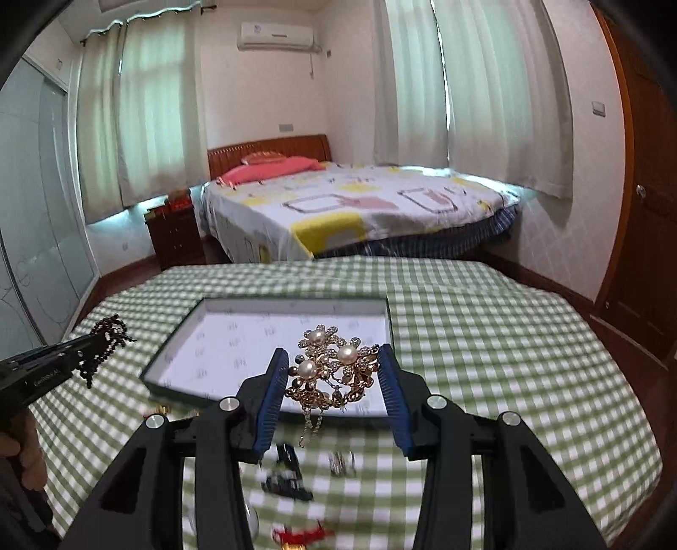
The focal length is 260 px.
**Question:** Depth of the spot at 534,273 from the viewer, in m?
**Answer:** 1.289 m

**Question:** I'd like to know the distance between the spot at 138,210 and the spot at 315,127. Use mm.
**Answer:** 2115 mm

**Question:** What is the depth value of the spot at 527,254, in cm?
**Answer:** 129.9 cm

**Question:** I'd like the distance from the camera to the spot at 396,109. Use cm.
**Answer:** 162.9 cm

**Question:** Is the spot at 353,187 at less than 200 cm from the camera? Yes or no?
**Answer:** yes

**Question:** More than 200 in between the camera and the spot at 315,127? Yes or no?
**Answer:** no

